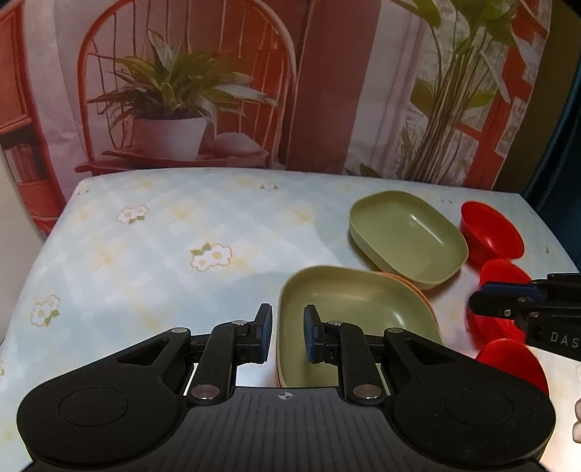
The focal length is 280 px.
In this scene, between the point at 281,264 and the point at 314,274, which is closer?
the point at 314,274

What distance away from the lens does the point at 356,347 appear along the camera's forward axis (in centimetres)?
8.3

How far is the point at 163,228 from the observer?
1.018 ft

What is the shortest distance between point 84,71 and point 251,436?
1.869 feet

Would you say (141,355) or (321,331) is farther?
(321,331)

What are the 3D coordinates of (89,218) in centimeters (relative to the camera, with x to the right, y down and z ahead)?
(-28.0, -2.7, 30.9)

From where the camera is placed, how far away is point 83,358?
180 millimetres

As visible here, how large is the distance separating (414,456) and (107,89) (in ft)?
1.86

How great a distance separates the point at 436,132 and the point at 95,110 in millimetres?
658

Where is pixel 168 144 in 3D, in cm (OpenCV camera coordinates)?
(-22.3, -17.1, 45.3)

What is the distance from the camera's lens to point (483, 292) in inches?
7.37

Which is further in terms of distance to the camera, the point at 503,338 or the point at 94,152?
the point at 94,152

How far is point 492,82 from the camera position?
36.7 centimetres

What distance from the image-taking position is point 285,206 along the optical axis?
1.197ft

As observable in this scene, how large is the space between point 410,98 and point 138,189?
0.48 m

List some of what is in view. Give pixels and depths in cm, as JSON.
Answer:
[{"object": "table", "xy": [144, 262], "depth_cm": 27.1}]

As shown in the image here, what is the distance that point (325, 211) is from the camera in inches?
14.37

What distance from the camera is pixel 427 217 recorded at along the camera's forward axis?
1.159 ft
